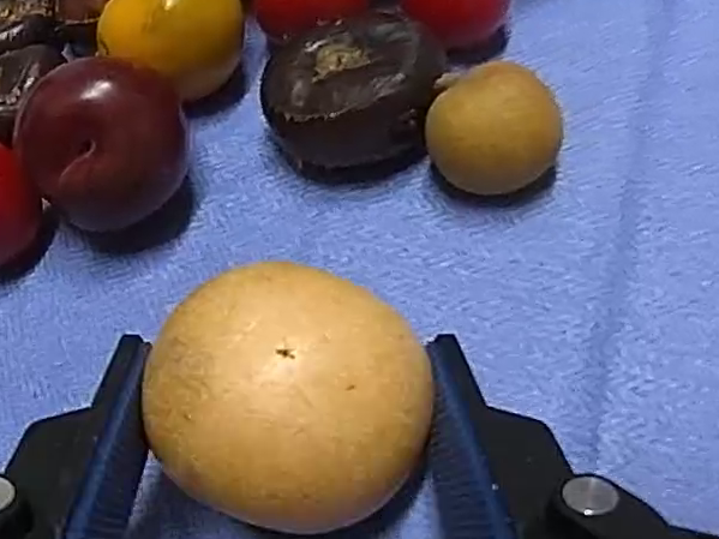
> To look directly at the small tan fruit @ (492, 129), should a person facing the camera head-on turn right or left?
Left
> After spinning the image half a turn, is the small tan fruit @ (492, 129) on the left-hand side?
Yes
